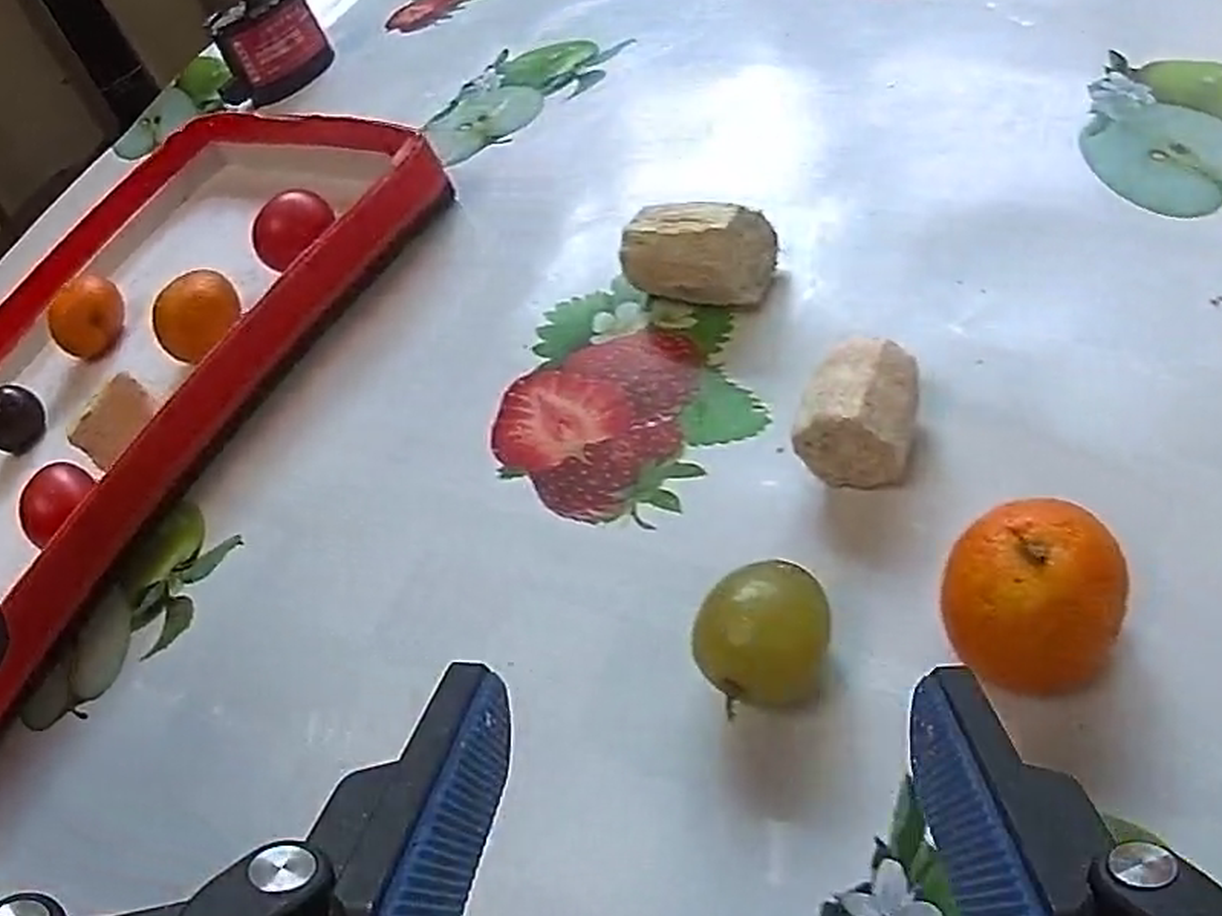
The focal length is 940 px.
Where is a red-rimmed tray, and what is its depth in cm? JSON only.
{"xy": [247, 352], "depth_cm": 27.1}
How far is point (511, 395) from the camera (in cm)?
25.5
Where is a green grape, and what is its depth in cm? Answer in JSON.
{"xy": [760, 632], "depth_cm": 16.7}
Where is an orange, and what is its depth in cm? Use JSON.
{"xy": [1034, 594], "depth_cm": 15.1}
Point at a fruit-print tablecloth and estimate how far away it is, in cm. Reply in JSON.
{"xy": [984, 123], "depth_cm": 27.7}
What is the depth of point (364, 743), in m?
0.197
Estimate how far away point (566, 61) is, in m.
0.380
